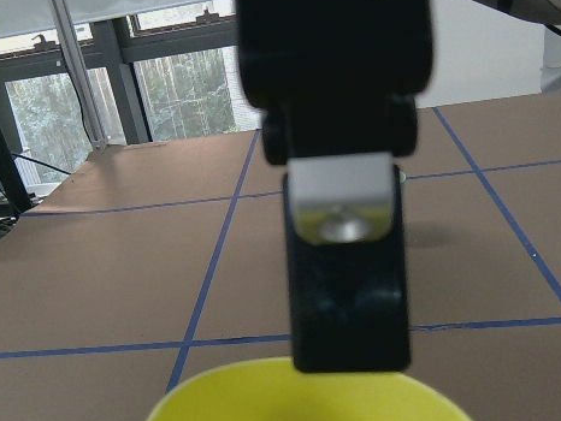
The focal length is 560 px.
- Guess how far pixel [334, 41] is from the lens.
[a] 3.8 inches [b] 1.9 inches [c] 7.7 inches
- a
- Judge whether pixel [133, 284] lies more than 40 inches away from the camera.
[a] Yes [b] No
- b
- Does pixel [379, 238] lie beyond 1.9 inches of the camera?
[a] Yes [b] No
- a
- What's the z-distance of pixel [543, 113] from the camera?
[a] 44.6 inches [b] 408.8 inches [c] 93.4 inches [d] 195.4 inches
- a
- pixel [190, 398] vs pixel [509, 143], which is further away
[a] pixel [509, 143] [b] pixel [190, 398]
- a
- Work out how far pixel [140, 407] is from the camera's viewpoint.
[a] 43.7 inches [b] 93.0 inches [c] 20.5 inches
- c
